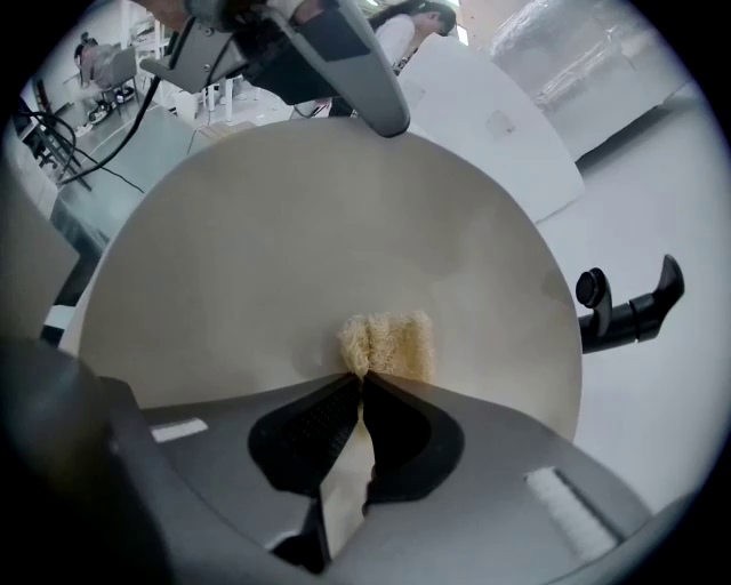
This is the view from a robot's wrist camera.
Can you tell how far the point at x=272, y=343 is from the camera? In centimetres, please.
Depth: 10.5 centimetres.
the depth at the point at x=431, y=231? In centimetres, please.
12.5 centimetres.
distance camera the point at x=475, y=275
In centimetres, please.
13.1 centimetres, roughly.
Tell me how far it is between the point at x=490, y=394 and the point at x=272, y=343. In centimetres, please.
Straight line: 18.0 centimetres.
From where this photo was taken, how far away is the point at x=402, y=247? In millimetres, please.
It's roughly 125 millimetres from the lens.
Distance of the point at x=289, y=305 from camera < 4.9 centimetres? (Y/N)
N.
